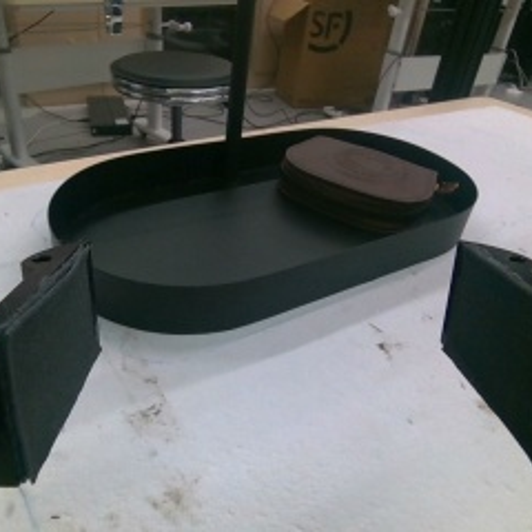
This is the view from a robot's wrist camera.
**Planning a pinch grasp on the brown pouch: how wide is it (cm)?**
10.2 cm

**Compute the depth of the brown pouch in camera coordinates. I need it in cm.**
32.5 cm

